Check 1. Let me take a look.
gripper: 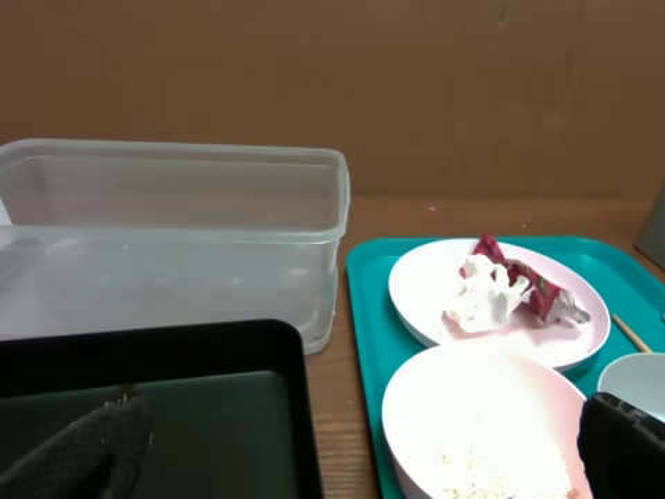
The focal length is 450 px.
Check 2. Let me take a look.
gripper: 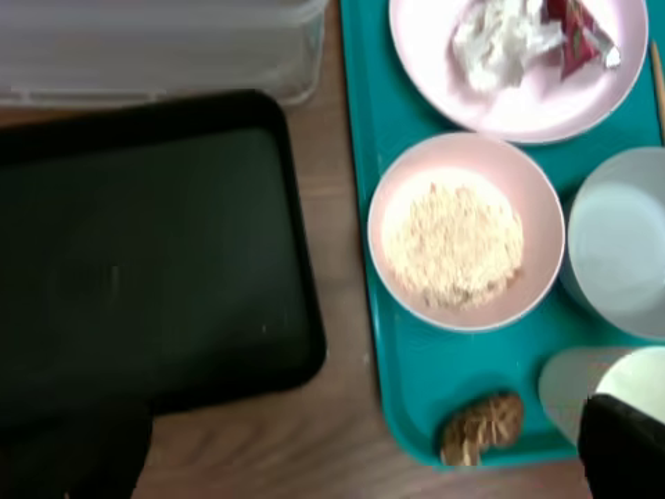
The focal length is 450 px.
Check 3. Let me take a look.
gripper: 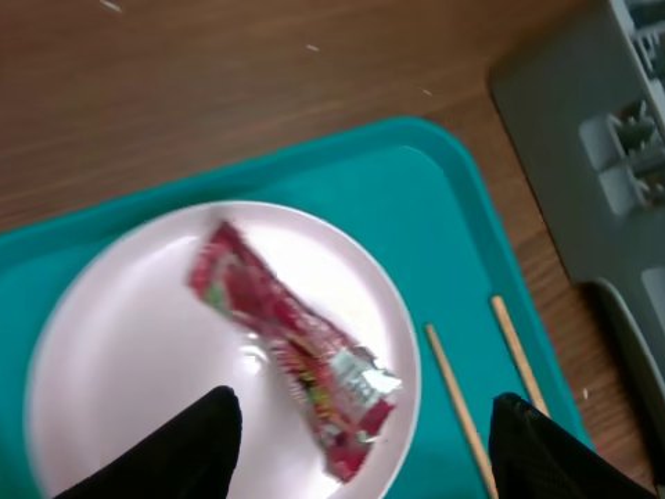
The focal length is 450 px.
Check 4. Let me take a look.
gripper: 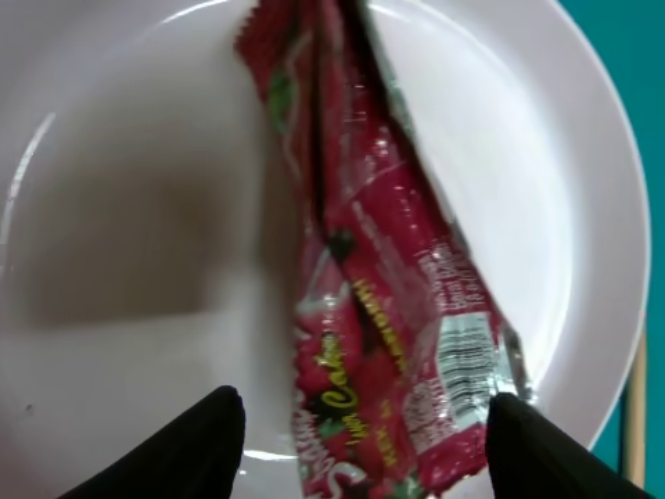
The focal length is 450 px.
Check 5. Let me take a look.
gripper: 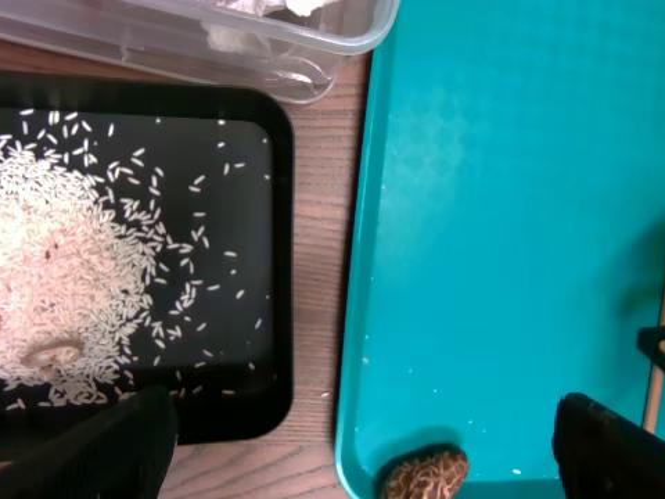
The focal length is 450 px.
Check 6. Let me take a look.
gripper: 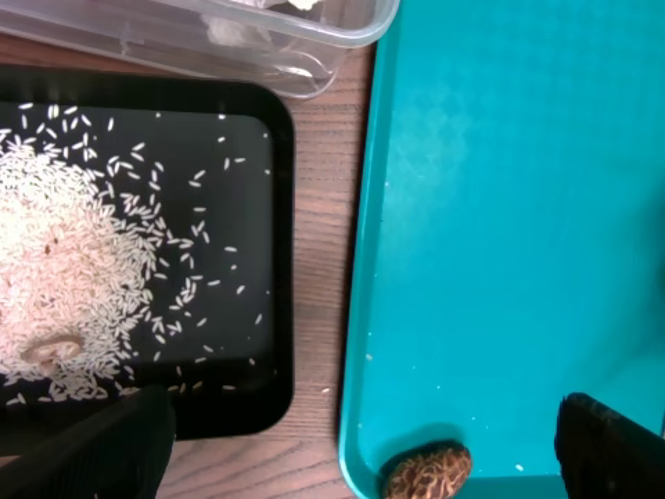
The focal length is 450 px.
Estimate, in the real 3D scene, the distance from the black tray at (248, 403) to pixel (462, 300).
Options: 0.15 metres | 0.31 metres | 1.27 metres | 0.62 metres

0.15 metres

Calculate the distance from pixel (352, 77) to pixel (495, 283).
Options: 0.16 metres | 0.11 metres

0.16 metres

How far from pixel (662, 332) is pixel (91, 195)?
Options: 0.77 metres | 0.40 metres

0.40 metres

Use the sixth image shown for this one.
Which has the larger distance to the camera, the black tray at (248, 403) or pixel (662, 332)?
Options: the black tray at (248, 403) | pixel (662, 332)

pixel (662, 332)

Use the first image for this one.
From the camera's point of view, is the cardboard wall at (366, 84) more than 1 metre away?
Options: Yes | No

No

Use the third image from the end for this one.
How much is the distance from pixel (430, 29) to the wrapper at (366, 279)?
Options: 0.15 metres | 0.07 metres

0.07 metres

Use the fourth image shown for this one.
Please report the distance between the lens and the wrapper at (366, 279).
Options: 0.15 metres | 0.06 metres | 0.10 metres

0.10 metres

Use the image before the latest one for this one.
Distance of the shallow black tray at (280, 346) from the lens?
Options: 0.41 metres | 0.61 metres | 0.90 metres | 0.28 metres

0.28 metres

